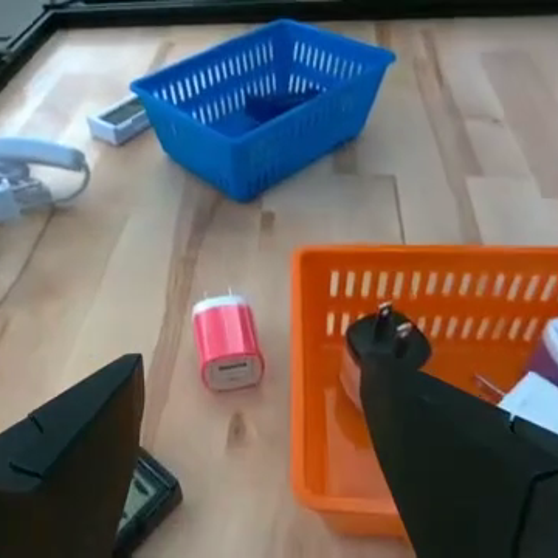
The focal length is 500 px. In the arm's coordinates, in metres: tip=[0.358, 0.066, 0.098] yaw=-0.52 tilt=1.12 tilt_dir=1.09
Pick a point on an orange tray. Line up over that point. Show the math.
Orange tray: pixel (479, 293)
Spot straight below the gripper: (266, 540)
Offset right in the picture ≈ 0.099 m
Offset up in the picture ≈ 0.084 m
Picture right, in the arm's axes = (cos(yaw), sin(yaw)) = (cos(-0.52), sin(-0.52)) = (0.868, -0.497)
Picture up, in the arm's axes = (-sin(yaw), cos(yaw)) = (0.497, 0.868)
Move = offset right · picture right + offset up · picture up = 0.099 · (0.868, -0.497) + 0.084 · (0.497, 0.868) = (0.128, 0.024) m
Goal = tip + move = (0.358, 0.066) + (0.128, 0.024) = (0.486, 0.090) m
Length of the move = √(0.128² + 0.024²) = 0.130 m
Lined up already (within 0.02 m)? 0.130 ≥ 0.02, so no
